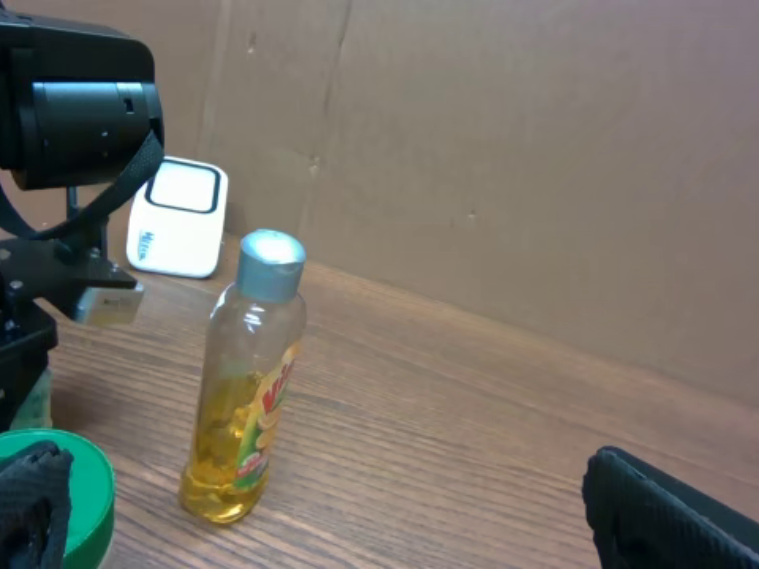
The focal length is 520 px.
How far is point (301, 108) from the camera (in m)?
0.59
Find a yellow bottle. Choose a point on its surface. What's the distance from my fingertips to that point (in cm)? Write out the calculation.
Where the fingertips would meet: pixel (338, 470), depth: about 9.5 cm
Yellow bottle: pixel (258, 315), depth: about 24.0 cm
Forward = object depth - fingertip depth = 24.0 - 9.5 = 14.5 cm
Right of the fingertips: about -3.8 cm
Down from the fingertips: about -1.9 cm
Total distance = sqrt(forward^2 + right^2 + down^2) = sqrt(14.5^2 + (-3.8)^2 + (-1.9)^2) = 15.1 cm
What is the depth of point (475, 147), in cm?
56.3
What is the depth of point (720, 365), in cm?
59.2
